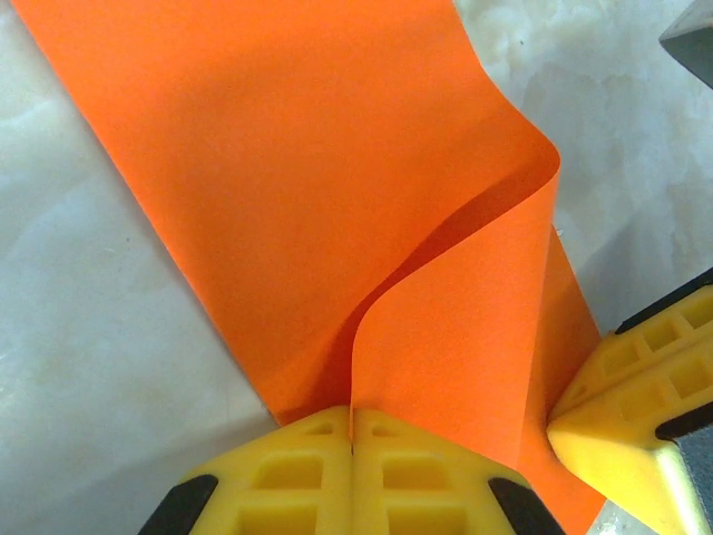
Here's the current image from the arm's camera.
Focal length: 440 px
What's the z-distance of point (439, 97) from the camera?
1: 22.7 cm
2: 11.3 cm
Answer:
2
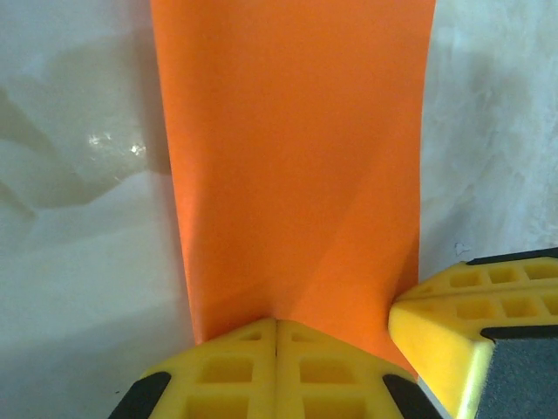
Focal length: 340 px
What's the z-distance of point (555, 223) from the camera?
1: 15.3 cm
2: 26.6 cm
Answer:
2
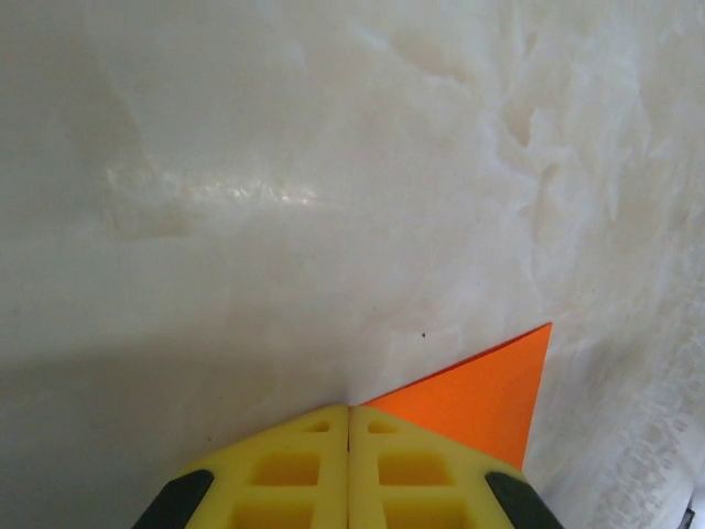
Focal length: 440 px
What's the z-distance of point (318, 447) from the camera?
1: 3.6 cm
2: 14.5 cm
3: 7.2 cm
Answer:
3
